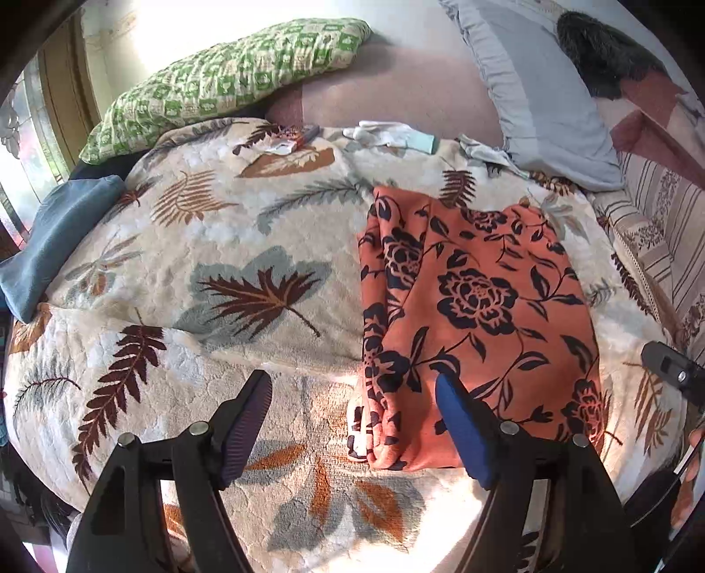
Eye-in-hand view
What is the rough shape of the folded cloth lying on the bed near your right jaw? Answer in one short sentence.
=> It is roughly a rectangle that narrows a little towards the top.
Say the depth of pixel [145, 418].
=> Roughly 16.7 cm.
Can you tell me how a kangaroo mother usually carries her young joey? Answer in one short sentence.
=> She carries it in a pouch on her belly.
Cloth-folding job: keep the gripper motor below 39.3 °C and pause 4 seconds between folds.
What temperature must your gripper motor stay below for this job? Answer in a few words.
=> Below 39.3 °C
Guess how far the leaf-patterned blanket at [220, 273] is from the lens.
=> The depth is 26.5 cm.
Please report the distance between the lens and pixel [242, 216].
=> Roughly 31.7 cm.
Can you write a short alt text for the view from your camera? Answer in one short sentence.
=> A two-jawed gripper reaches over a leaf-patterned bed cover with a folded orange floral cloth and pillows.
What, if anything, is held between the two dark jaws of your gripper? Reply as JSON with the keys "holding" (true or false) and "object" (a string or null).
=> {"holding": false, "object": null}
